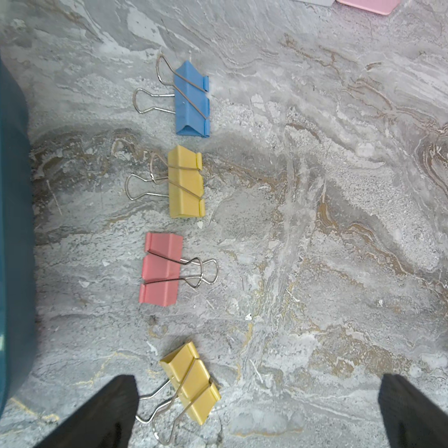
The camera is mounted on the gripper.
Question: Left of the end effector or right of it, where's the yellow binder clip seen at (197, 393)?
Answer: left

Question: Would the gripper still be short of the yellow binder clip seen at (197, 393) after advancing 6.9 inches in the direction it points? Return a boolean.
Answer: false

